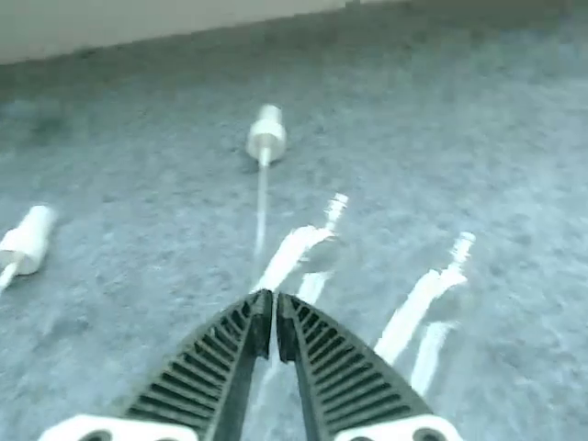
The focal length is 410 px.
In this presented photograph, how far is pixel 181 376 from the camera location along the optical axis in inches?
3.48

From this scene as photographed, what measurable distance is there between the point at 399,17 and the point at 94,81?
0.275 meters

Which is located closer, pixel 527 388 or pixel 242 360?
pixel 242 360

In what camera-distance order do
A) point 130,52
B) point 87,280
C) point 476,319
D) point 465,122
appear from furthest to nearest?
1. point 130,52
2. point 465,122
3. point 87,280
4. point 476,319

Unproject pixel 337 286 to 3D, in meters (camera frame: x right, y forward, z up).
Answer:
(0.016, 0.201, -0.032)

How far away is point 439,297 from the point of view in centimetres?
18.8

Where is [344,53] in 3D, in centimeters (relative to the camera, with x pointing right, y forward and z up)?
(3.2, 32.9, 13.2)

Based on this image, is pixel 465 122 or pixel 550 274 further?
pixel 465 122

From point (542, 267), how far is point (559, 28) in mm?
210

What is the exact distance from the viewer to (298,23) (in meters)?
0.374

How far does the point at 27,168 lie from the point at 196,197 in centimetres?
15.2

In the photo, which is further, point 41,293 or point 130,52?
point 130,52

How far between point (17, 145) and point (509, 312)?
368mm

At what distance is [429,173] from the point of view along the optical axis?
9.26 inches

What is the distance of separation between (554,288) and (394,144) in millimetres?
119

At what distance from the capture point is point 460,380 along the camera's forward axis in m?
0.164

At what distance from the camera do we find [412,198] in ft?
0.742

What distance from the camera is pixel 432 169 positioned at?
0.778 ft

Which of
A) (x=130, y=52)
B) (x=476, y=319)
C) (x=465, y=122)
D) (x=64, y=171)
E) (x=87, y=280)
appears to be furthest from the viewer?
(x=130, y=52)

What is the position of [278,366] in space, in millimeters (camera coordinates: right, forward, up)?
(-11, 181, -64)

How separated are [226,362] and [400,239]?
0.443 feet

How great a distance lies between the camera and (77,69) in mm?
398

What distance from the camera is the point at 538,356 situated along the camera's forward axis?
0.164 meters
